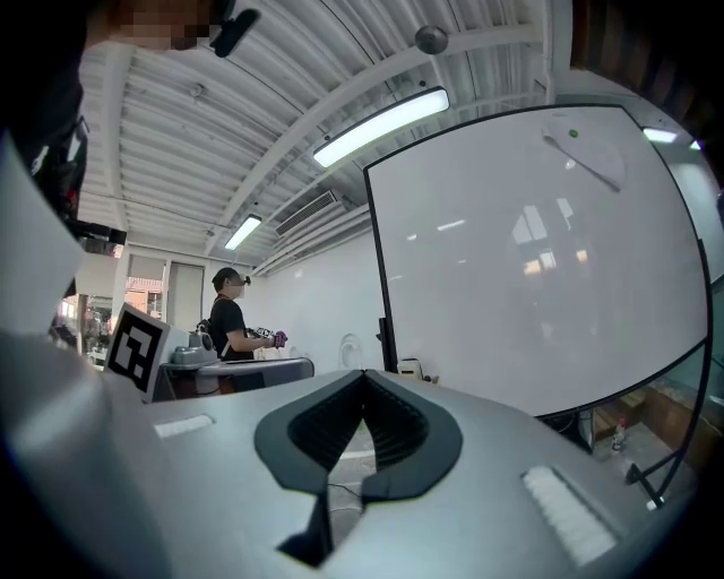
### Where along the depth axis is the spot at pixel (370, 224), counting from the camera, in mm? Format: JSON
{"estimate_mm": 2634}

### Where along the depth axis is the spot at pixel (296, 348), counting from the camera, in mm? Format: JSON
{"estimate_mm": 3359}

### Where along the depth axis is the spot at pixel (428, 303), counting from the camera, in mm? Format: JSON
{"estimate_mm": 438}

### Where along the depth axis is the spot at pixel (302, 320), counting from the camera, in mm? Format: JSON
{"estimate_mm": 3343}

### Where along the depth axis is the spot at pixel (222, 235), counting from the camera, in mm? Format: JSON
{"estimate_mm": 2663}

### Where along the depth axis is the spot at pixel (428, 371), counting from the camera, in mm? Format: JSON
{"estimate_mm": 417}

